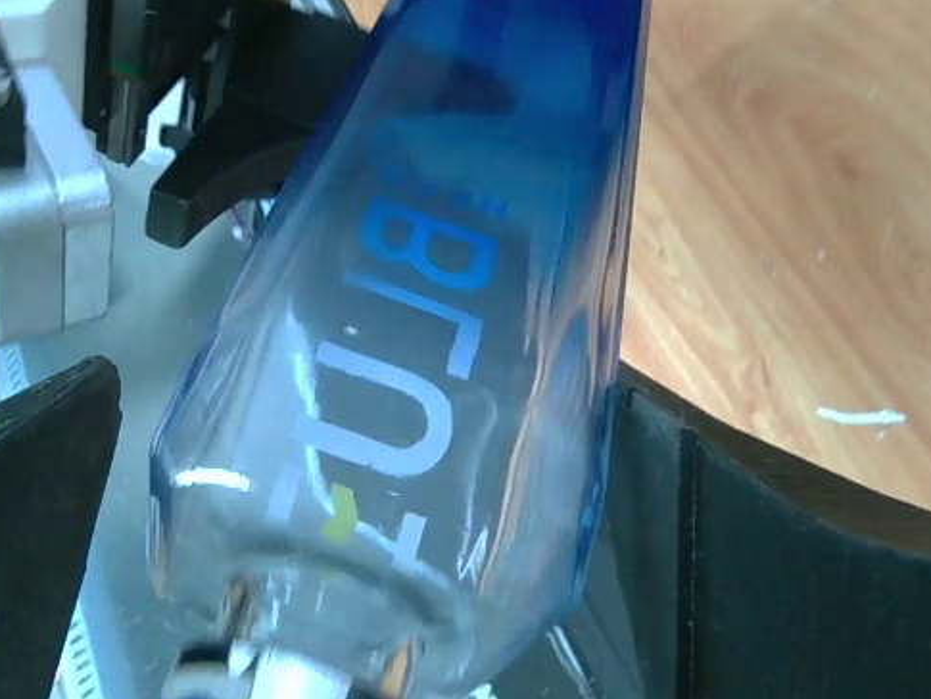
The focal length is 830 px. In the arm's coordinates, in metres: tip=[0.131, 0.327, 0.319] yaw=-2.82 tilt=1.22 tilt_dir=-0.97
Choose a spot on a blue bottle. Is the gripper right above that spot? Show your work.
Blue bottle: at (382, 436)
Spot straight below the gripper: (351, 376)
Gap right in the picture ≈ 0.023 m
Gap up in the picture ≈ -0.013 m
Picture right, in the arm's axes = (cos(yaw), sin(yaw)) = (cos(-2.82), sin(-2.82)) = (-0.949, -0.316)
Picture up, in the arm's axes = (-sin(yaw), cos(yaw)) = (0.316, -0.949)
Move = gap right × picture right + gap up × picture up = 0.023 × (-0.949, -0.316) + (-0.013) × (0.316, -0.949) = (-0.026, 0.005) m
Goal = tip + move = (0.131, 0.327) + (-0.026, 0.005) = (0.105, 0.332) m
Length of the move = √((-0.026)² + 0.005²) = 0.026 m
Lined up (within 0.02 m)? 0.026 ≥ 0.02, so no
